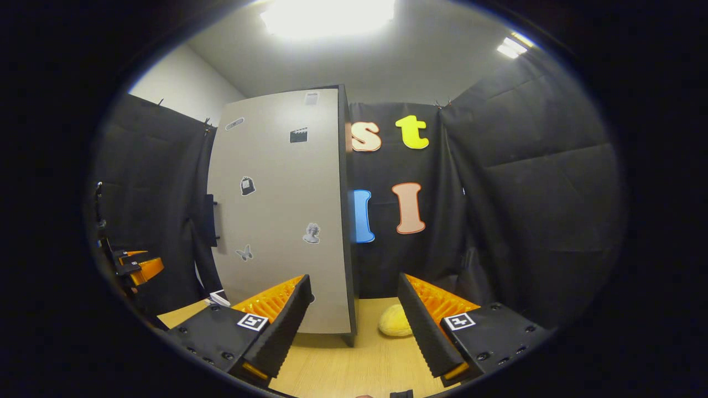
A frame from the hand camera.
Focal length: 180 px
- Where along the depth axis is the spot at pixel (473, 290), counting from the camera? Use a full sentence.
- The estimated depth of the spot at pixel (473, 290) from the camera is 648 mm.
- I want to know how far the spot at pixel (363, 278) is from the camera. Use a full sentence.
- The spot at pixel (363, 278) has a depth from the camera of 860 mm.
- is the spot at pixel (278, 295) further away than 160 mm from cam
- No
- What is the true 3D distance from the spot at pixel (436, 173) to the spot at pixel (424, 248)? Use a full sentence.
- distance from the spot at pixel (436, 173) to the spot at pixel (424, 248) is roughly 474 mm
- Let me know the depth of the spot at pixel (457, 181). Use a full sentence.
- The spot at pixel (457, 181) appears at a camera distance of 838 mm.
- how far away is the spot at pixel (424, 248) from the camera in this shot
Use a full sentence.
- The spot at pixel (424, 248) lies at roughly 875 mm from the camera.
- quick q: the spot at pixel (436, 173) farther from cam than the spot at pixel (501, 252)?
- Yes
